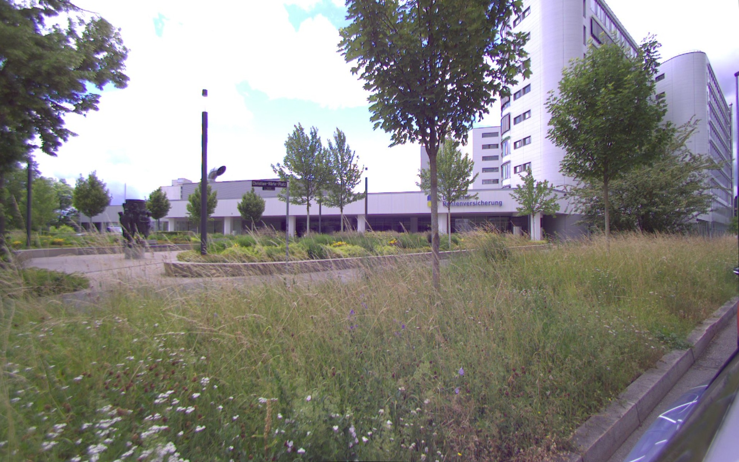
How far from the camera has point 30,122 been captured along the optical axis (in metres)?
10.8

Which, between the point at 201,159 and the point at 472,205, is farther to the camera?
the point at 472,205

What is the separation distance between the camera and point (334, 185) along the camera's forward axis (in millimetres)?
22781

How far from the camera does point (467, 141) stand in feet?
18.9

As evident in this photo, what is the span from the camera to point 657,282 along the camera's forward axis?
708 cm

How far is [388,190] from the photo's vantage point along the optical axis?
44.8 meters

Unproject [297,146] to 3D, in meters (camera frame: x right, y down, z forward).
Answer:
(-3.41, -3.88, 19.36)

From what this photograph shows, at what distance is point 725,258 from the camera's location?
11156 mm

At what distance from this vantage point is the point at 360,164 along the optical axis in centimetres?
2335

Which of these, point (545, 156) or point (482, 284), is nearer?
point (482, 284)

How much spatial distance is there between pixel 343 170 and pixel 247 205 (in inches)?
861

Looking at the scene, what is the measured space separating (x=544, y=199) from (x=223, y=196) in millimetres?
49222

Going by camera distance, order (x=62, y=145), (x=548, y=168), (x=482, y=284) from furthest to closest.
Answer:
(x=548, y=168) → (x=62, y=145) → (x=482, y=284)

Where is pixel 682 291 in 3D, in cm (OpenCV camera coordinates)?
(574, 113, 690)

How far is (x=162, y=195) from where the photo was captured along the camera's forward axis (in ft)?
123

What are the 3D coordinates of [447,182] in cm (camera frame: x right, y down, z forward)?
(442, -227, 2037)

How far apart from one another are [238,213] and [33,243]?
28.3 meters

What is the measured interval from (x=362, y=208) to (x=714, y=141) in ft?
222

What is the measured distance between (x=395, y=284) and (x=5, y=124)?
11201 millimetres

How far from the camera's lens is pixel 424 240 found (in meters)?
21.6

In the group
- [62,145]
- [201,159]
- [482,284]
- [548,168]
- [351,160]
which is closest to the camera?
[482,284]

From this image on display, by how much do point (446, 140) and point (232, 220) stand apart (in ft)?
168

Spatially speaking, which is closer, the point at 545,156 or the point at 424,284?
the point at 424,284
